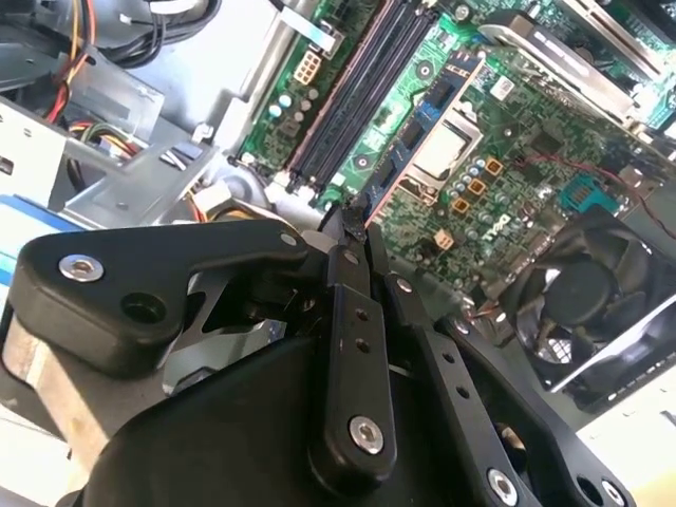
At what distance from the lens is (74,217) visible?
0.178 meters

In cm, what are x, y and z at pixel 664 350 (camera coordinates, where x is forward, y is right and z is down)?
(20.7, 16.5, 4.9)

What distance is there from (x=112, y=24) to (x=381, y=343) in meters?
0.307

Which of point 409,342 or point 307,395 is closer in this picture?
point 307,395

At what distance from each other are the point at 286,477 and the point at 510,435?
0.187 ft

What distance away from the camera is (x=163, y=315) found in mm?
70

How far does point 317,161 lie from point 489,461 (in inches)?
10.27

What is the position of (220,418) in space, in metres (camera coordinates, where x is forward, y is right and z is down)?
(0.062, -0.017, 0.025)

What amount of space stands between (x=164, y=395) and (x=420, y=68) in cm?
27.1

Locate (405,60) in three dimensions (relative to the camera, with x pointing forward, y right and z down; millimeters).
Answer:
(272, 45, -126)

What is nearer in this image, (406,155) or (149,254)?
(149,254)

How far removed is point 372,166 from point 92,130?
0.185m

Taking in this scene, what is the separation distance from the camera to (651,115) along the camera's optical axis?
290 millimetres

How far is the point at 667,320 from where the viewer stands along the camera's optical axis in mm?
208

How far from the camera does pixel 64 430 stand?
0.209 ft

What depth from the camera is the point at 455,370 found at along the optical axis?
0.088 meters

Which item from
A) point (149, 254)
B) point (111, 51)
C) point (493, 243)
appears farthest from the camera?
point (493, 243)

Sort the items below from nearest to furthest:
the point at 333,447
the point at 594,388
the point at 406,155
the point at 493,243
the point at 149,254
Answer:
the point at 333,447 < the point at 149,254 < the point at 406,155 < the point at 594,388 < the point at 493,243

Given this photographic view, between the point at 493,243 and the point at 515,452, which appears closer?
the point at 515,452

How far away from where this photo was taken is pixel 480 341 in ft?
0.365

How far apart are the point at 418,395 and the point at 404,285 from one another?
4.4 centimetres

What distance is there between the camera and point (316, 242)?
5.15 inches

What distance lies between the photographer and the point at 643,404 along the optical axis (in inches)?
8.31
